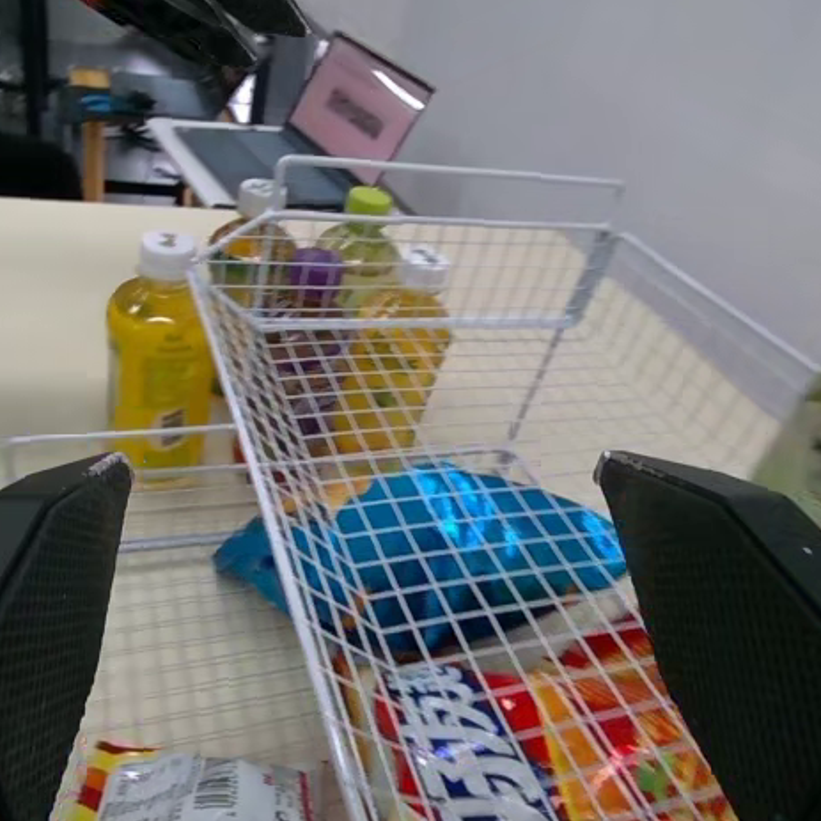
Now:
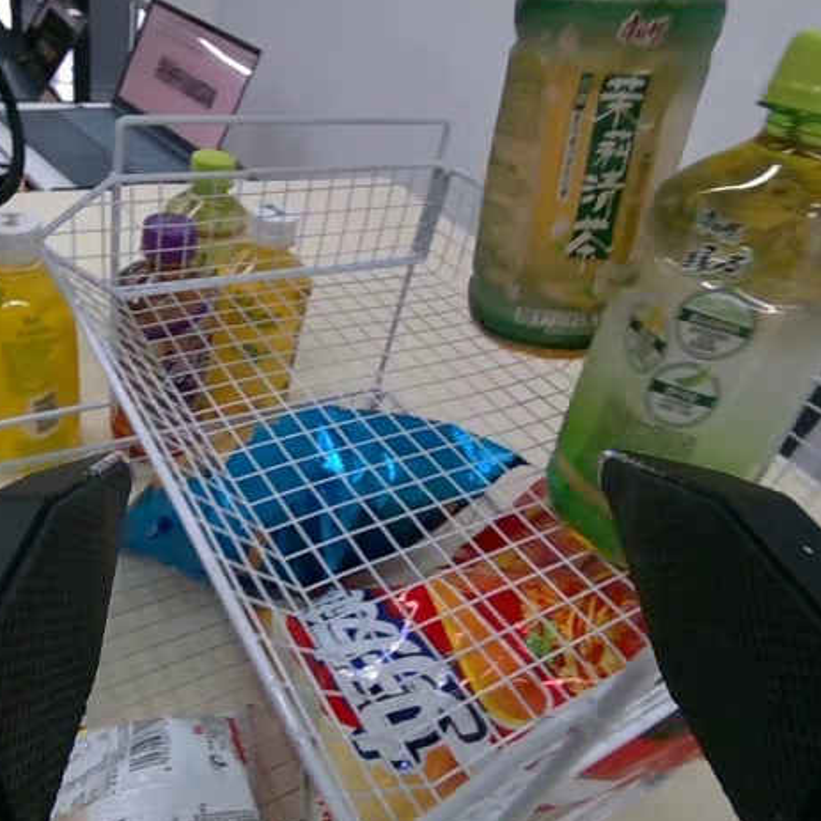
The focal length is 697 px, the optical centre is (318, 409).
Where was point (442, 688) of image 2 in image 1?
[531, 803]
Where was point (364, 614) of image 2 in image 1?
[456, 696]
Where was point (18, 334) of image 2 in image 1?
[159, 349]
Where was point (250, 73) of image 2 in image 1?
[422, 108]
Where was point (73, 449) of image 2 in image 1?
[193, 467]
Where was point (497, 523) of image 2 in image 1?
[620, 635]
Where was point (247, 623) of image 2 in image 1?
[331, 708]
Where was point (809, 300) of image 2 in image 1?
out of view
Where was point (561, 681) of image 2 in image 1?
out of view
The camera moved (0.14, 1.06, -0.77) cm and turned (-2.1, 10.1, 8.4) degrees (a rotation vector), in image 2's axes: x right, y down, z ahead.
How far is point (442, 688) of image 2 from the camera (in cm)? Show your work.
Same point in image 1: (531, 803)
Lens distortion: small
With the camera's turn undone = (531, 803) rotated by (2.1, -10.1, -8.4) degrees = (449, 730)
Disparity in y = 730 − 688 = 42 px
Pixels from centre = 730 − 409 = 321 px
Depth = (focal length × move down − pixels from centre × move ahead) ÷ disparity = (697 × 1.06 − 321 × (-0.77)) ÷ 42 = (738.82 − (-247.17)) ÷ 42 = 985.99 ÷ 42 = 23.5 cm
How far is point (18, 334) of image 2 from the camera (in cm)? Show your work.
Same point in image 1: (159, 349)
Lens distortion: small
With the camera's turn undone = (159, 349) rotated by (2.1, -10.1, -8.4) degrees = (13, 354)
Disparity in y = 354 − 334 = 20 px
Pixels from centre = 354 − 409 = -55 px
Depth = (focal length × move down − pixels from centre × move ahead) ÷ disparity = (697 × 1.06 − (-55) × (-0.77)) ÷ 20 = (738.82 − 42.35) ÷ 20 = 696.47 ÷ 20 = 34.8 cm
